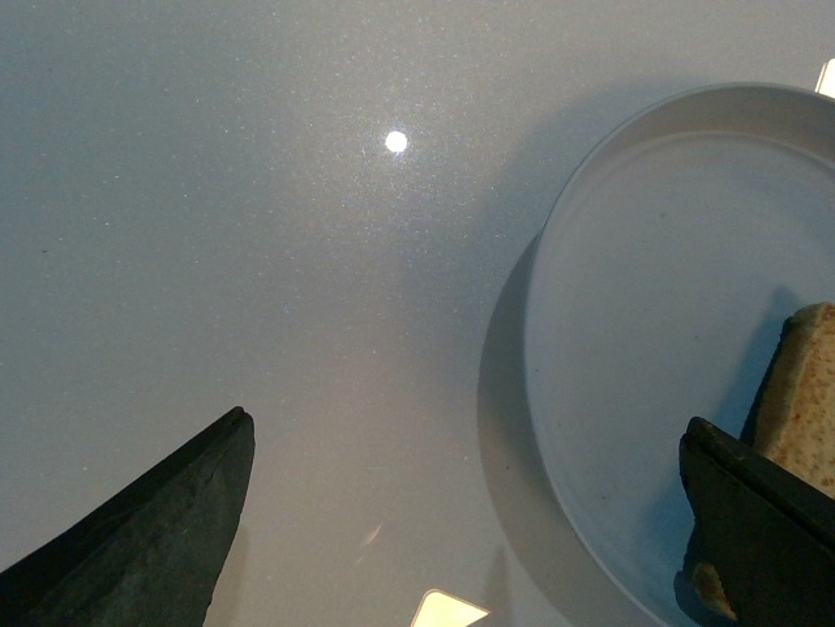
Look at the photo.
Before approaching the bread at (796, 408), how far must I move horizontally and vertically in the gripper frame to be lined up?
Right by 12.1 centimeters / down by 4.4 centimeters.
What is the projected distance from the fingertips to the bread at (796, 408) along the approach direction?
5.9 centimeters.
